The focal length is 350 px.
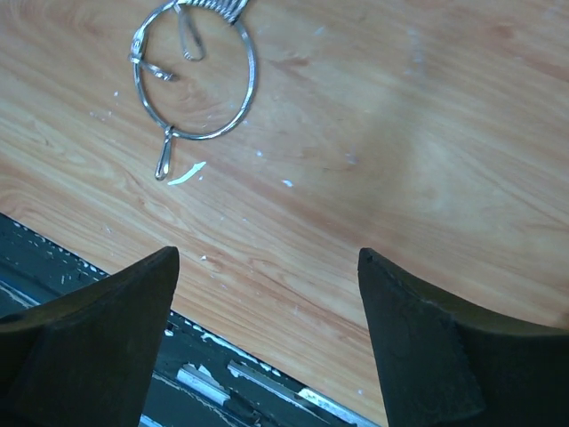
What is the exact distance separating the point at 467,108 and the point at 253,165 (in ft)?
0.423

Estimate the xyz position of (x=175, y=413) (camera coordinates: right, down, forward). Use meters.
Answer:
(-0.095, 0.180, 0.305)

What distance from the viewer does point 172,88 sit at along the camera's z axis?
226 mm

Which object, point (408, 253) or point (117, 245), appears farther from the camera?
point (117, 245)

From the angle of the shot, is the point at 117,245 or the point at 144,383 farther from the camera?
the point at 117,245

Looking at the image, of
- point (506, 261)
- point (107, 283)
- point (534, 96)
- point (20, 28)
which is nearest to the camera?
point (107, 283)

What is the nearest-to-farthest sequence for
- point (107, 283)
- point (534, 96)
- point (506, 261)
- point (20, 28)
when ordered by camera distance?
point (107, 283) < point (534, 96) < point (506, 261) < point (20, 28)

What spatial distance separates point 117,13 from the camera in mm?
221

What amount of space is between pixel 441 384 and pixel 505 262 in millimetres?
168

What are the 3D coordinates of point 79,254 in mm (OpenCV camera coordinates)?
(-168, 36, 284)

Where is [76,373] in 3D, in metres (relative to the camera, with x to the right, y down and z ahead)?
(-0.045, 0.035, 0.074)

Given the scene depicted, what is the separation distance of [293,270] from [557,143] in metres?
0.170

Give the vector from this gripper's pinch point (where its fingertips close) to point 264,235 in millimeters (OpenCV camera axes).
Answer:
(-6, -3, 90)

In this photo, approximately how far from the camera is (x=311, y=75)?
203mm

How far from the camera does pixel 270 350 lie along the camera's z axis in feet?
0.868

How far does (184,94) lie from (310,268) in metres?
0.143

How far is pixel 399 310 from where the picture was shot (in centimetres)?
9.6

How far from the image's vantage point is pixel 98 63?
0.766 ft

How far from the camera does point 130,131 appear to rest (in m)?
0.242

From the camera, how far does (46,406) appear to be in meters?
0.068

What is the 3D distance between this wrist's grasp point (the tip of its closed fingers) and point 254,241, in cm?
9.4

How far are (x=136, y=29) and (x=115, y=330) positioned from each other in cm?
20.3

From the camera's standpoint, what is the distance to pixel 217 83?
0.218 metres

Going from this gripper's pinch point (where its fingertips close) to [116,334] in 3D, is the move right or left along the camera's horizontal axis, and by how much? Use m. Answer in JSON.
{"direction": "left", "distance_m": 0.038}

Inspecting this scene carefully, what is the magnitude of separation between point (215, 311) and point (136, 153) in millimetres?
132

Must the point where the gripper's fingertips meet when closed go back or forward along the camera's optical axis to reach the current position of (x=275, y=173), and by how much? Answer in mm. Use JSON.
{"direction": "forward", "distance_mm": 76}

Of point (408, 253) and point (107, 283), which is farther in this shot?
point (408, 253)
